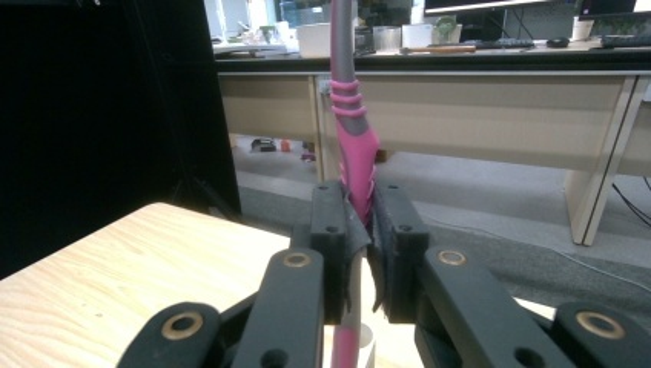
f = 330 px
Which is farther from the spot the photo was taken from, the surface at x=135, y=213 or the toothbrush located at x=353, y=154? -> the surface at x=135, y=213
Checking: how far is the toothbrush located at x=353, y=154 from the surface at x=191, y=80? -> 4.5ft
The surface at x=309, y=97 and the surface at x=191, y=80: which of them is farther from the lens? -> the surface at x=309, y=97
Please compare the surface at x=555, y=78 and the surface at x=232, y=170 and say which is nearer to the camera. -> the surface at x=555, y=78
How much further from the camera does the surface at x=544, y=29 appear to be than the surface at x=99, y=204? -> 1.2ft
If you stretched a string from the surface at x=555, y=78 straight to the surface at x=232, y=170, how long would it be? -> 4.1ft
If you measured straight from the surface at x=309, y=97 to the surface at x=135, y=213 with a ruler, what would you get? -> 4.0ft
